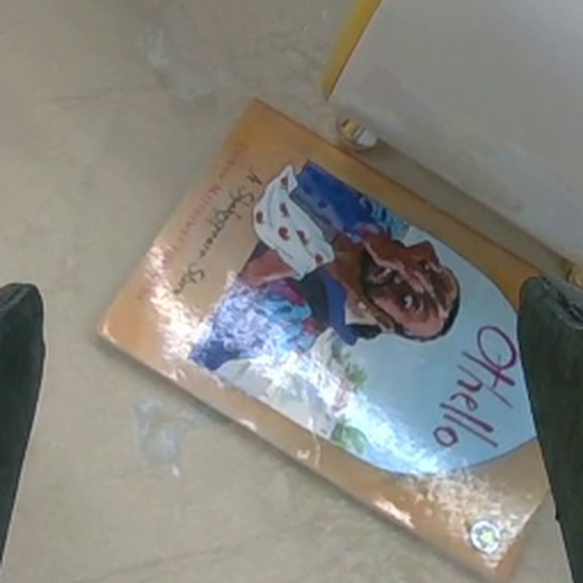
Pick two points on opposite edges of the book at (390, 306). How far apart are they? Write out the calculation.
Actual size ≈ 12.8 cm
Endpoints: (297, 459), (447, 216)
Size in the image = sqrt((447 - 297)^2 + (459 - 216)^2) = 286 px
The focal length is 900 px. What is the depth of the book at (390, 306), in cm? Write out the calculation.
Depth = focal length * actual size / size in the image = 900 * 12.8 / 286 = 40.3 cm
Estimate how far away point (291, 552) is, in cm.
37.1
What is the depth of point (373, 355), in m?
0.39
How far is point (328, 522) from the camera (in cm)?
37.6
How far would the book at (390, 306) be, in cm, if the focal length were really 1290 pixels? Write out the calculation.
Depth = focal length * actual size / size in the image = 1290 * 12.8 / 286 = 57.7 cm
